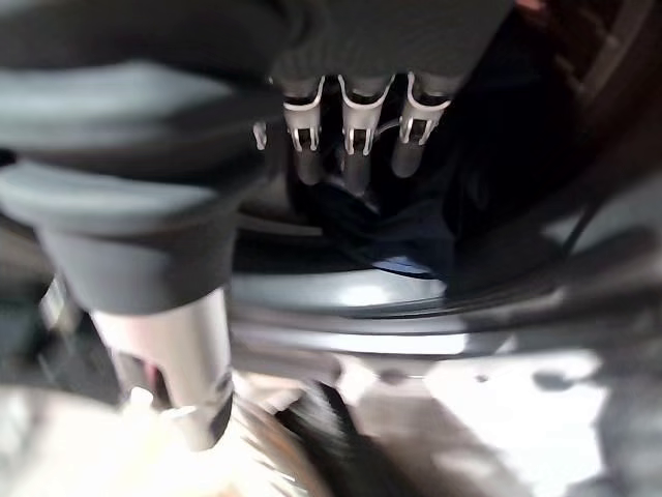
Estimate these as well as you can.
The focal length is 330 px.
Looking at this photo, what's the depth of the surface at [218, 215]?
6.8 centimetres.
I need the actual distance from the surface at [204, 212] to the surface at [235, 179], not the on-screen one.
0.9 centimetres.
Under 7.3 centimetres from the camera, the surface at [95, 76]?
Yes.
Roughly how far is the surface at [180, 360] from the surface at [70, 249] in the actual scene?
3.3 centimetres.
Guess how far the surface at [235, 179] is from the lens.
6.5 centimetres.
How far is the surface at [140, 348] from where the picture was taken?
7.2 centimetres.
